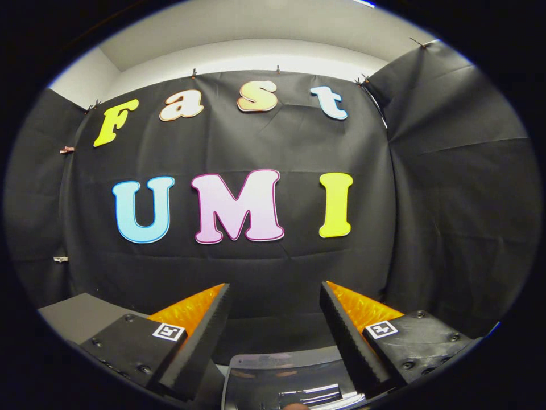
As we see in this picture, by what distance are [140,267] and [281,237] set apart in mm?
673

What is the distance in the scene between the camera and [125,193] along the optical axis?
68.4 centimetres

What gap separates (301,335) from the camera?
26.18 inches

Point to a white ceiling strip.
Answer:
(248, 51)

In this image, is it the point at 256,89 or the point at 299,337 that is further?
the point at 256,89

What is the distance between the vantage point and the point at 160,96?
77.1 cm

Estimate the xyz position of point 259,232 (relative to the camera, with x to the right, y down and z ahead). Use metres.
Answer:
(-0.055, 0.124, 0.726)

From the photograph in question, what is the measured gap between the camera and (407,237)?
0.702 meters

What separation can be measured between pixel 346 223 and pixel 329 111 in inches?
26.91

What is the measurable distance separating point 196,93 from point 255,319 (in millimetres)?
1339

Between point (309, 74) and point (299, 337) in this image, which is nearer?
point (299, 337)

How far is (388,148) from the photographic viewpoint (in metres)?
0.852

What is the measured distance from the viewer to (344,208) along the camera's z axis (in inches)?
30.52

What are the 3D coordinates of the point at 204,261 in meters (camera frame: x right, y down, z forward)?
(-0.280, 0.261, 0.690)

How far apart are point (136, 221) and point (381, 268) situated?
1.183m

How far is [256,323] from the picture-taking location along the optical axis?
657mm

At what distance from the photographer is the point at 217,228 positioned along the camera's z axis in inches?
28.25
